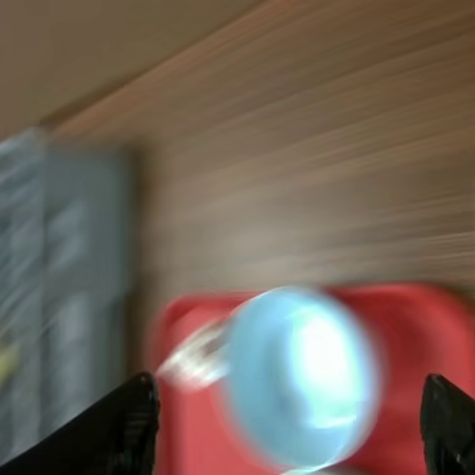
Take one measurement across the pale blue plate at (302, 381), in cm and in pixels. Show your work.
Real span ≈ 11.3 cm
Edges: (226, 378), (379, 378)
Span in pixels = 379 − 226 = 153 px
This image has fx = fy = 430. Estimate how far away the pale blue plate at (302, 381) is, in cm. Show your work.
Distance = focal length × real span / span in pixels = 430 × 11.3 / 153 = 31.8 cm
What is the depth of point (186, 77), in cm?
43.2
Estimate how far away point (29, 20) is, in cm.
37.3
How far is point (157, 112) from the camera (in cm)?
45.4
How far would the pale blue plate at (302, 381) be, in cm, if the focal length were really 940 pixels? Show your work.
Distance = focal length × real span / span in pixels = 940 × 11.3 / 153 = 69.4 cm
